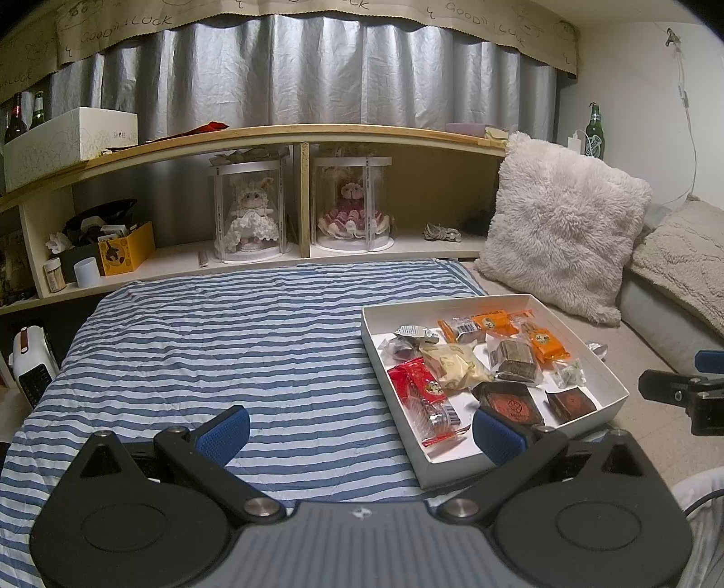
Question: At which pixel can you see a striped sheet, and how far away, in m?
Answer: (216,344), 0.461 m

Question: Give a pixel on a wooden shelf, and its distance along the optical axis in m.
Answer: (271,135), 0.559 m

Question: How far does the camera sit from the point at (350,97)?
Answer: 0.818 m, roughly.

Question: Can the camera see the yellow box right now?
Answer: yes

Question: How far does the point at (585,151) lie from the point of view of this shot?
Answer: About 0.780 m from the camera.

